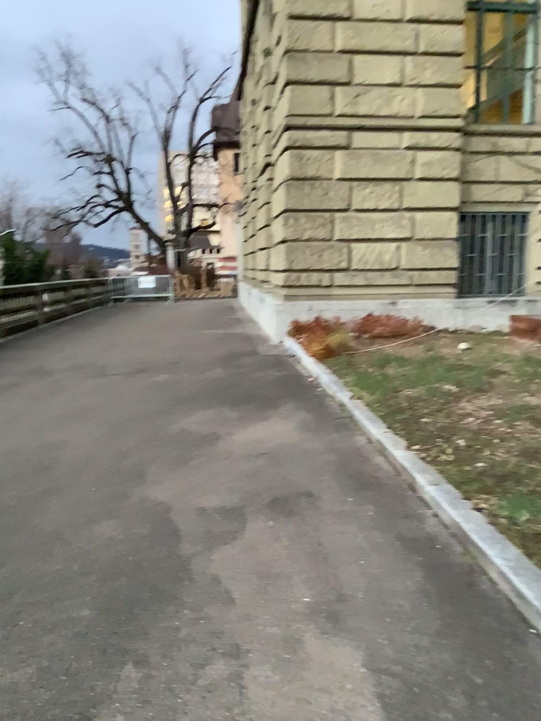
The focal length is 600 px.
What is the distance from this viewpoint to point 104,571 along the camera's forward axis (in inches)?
109

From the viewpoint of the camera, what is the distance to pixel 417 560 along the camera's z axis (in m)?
2.84

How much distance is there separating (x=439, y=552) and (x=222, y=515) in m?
1.17

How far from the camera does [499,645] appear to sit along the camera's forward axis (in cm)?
223

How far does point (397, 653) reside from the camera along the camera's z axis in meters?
2.19

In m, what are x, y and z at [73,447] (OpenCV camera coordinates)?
(-1.48, 0.72, 4.51)

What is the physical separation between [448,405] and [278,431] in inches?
55.8

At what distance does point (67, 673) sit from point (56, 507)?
1.48 meters

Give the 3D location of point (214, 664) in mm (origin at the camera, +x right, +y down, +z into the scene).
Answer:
(-199, 1126, 2150)

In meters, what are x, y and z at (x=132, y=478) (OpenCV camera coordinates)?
(-0.89, 0.82, 3.89)

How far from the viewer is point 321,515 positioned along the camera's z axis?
3320 mm

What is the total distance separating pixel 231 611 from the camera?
2.45 meters

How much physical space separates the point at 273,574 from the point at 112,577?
730 mm

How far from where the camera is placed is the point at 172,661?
7.11 ft

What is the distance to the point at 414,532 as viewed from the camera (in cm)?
312

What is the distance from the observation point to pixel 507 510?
122 inches
